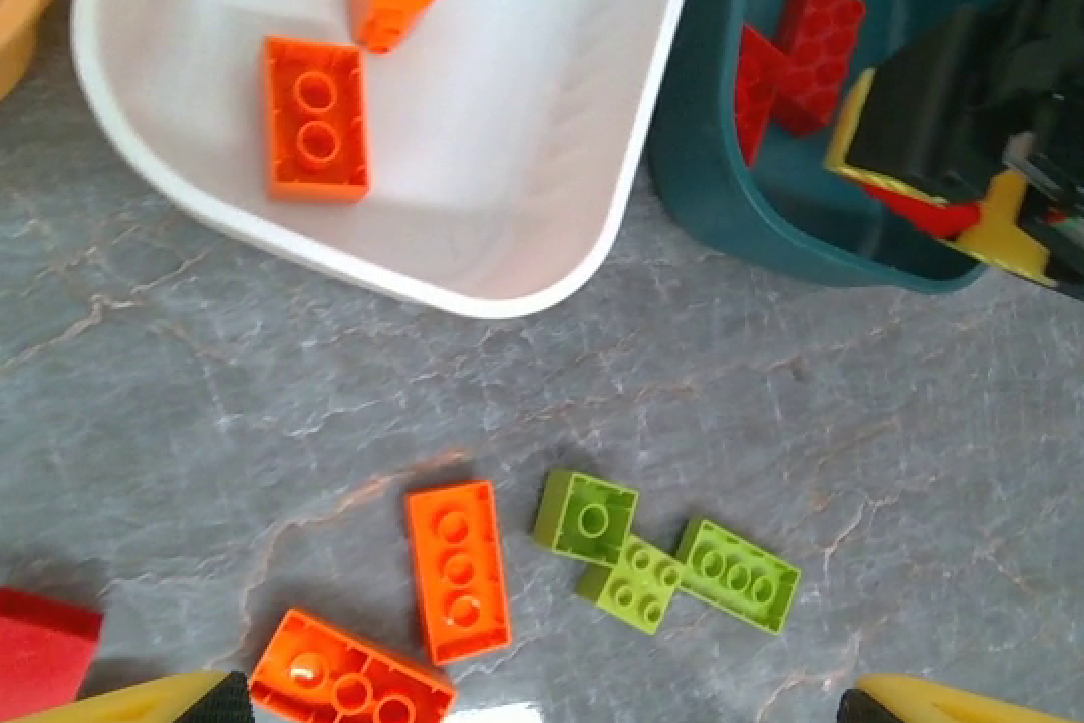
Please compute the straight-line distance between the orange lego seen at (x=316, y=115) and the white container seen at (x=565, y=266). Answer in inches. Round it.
From the orange lego seen at (x=316, y=115) to the white container seen at (x=565, y=266) it is 4in.
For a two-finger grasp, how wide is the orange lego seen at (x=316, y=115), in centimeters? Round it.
The width of the orange lego seen at (x=316, y=115) is 3cm.
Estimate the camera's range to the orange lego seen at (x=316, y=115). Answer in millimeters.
The orange lego seen at (x=316, y=115) is at a depth of 258mm.
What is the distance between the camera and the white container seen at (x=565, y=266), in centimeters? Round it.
The white container seen at (x=565, y=266) has a depth from the camera of 26cm.
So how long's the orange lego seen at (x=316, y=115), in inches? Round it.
The longest visible dimension of the orange lego seen at (x=316, y=115) is 2in.
